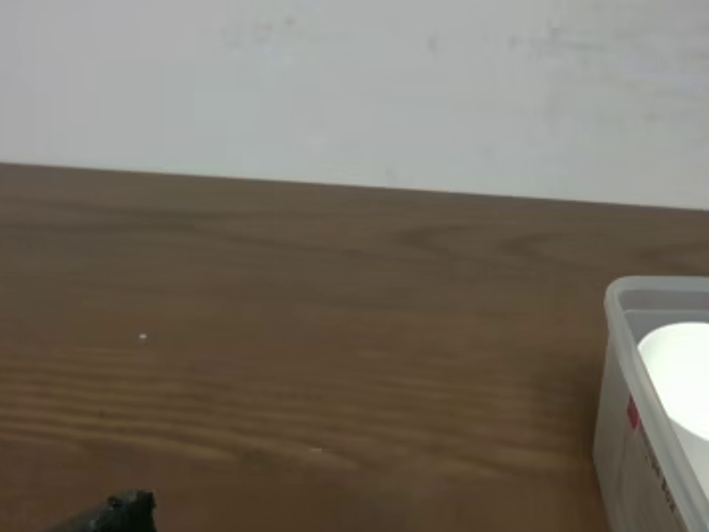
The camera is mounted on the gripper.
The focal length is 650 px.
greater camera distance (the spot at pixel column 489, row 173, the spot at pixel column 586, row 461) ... spot at pixel column 489, row 173
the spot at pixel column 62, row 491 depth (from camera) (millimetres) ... 315
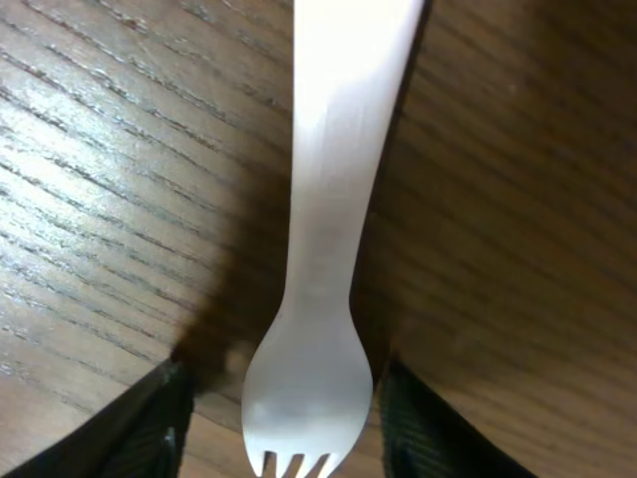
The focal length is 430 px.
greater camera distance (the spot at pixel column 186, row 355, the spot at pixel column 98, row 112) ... spot at pixel column 186, row 355
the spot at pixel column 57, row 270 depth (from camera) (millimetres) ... 81
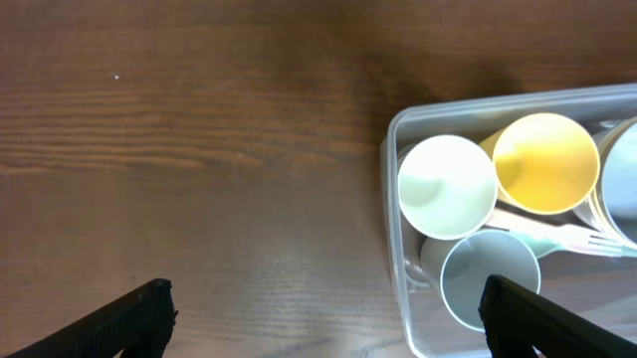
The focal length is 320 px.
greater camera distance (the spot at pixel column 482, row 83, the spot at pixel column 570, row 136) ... spot at pixel column 482, row 83
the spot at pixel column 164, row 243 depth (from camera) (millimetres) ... 329
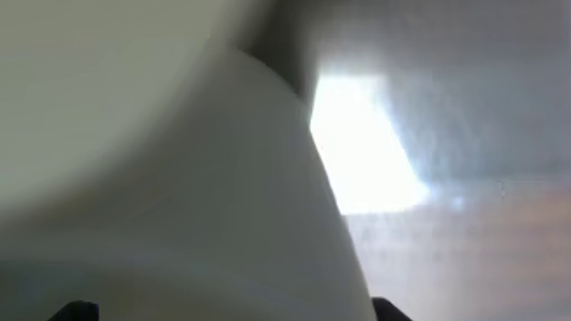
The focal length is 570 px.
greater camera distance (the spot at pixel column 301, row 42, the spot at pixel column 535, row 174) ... spot at pixel column 535, row 174
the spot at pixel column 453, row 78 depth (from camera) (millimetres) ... 133
